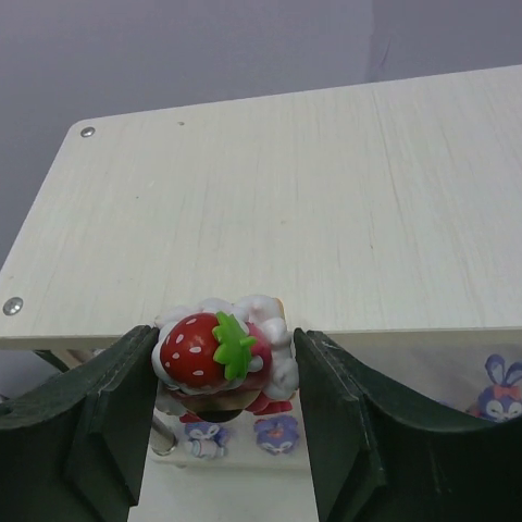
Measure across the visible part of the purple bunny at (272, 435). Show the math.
Actual size ≈ 3.8 cm
Opposite edges: (257, 438), (297, 432)
Size in pixels = √((297 − 257)² + (438 − 432)²) = 40 px
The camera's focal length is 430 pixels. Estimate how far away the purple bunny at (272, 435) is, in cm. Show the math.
Depth = focal length × actual size / size in pixels = 430 × 3.8 / 40 = 40.9 cm
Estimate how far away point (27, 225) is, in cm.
28.0
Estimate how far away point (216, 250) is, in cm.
23.7
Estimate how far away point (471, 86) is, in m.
0.279
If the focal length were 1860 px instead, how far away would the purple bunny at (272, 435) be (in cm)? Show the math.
Depth = focal length × actual size / size in pixels = 1860 × 3.8 / 40 = 176.7 cm
